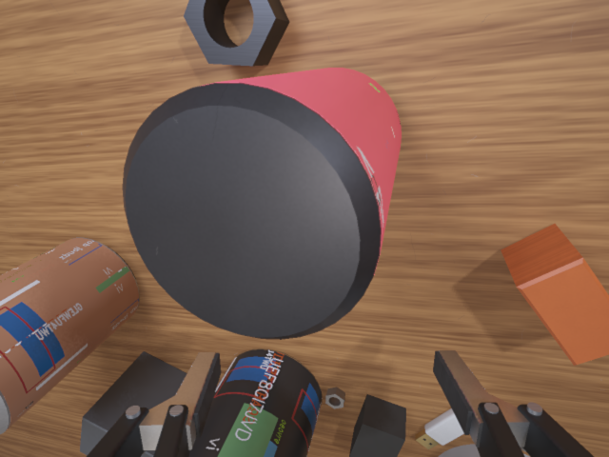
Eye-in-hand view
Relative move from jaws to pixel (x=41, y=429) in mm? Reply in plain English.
306 mm to the left, 234 mm down and 190 mm forward in the gripper frame.
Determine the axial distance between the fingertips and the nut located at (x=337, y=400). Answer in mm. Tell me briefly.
The nut located at (x=337, y=400): 78 mm.
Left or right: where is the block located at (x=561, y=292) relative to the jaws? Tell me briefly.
From what I can see, right.
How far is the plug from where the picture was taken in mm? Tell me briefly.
Around 246 mm.
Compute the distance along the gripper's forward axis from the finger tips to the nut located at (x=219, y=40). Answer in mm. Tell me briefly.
About 52 mm.
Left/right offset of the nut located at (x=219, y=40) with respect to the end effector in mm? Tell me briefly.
Probably 50 mm to the left.
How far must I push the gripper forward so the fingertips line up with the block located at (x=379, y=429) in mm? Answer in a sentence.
It's 47 mm.
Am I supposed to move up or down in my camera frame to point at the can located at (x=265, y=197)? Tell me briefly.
Up.
